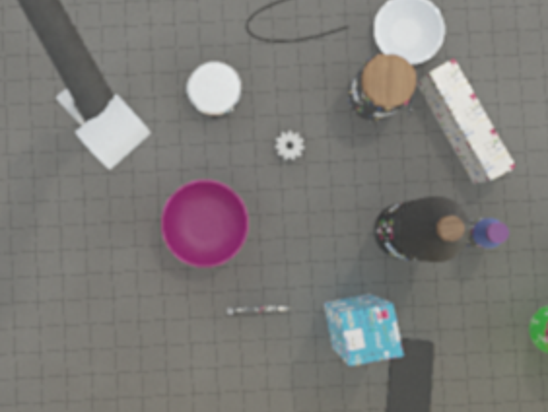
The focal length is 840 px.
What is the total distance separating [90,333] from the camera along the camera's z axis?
131.9 cm

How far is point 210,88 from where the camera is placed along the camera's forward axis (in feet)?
4.294

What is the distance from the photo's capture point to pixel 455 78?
1272mm

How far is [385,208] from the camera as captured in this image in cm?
133.6

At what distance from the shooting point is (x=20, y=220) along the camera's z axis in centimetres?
132.1

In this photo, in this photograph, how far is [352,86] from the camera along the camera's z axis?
4.253 feet

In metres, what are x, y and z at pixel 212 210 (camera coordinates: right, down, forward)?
(-0.098, 0.007, 1.332)

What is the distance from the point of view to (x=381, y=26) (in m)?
1.347

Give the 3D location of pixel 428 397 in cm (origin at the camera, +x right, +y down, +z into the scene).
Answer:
(24.1, 29.9, 133.3)

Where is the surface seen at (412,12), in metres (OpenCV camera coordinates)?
(0.222, -0.311, 1.357)

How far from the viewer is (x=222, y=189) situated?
4.289ft

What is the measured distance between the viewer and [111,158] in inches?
35.09
